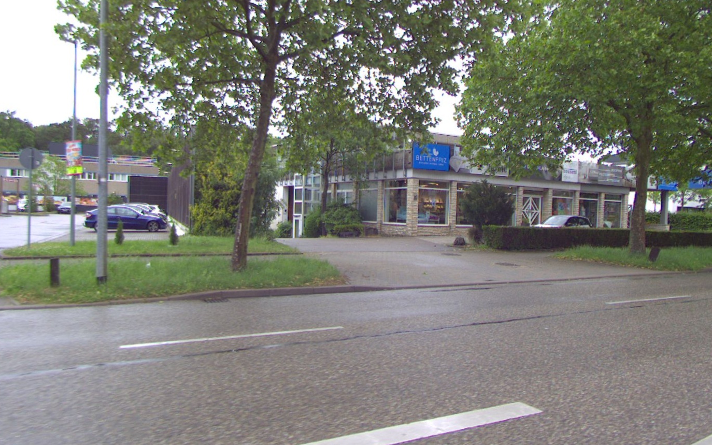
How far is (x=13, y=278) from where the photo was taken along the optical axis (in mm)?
9216

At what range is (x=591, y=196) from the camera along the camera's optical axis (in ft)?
145

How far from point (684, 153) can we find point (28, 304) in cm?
3519

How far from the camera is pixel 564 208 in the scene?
128ft

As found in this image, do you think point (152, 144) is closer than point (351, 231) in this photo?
Yes

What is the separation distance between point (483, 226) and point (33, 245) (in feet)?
56.5

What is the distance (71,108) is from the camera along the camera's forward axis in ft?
49.5

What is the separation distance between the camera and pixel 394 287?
11342 millimetres

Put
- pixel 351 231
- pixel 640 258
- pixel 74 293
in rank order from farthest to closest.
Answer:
pixel 351 231
pixel 640 258
pixel 74 293

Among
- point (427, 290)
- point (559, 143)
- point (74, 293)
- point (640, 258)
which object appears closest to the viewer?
point (74, 293)

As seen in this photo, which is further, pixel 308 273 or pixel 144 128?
pixel 144 128

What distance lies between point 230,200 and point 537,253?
12.7 m

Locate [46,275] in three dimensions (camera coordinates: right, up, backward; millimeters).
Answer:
(-5911, -970, -9341)

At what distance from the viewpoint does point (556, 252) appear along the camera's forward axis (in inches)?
793

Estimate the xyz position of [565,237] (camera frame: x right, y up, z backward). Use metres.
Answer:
(9.74, -0.67, -24.69)

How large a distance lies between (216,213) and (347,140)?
1091 centimetres

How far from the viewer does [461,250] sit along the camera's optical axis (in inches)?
782

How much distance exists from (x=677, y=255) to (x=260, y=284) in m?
16.2

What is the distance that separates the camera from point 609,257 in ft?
63.3

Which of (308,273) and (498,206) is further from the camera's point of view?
(498,206)

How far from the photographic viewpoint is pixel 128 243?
15.1 m

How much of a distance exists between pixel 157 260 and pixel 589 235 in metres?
21.2

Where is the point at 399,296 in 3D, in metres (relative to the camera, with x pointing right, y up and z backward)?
(0.82, -1.36, -9.91)
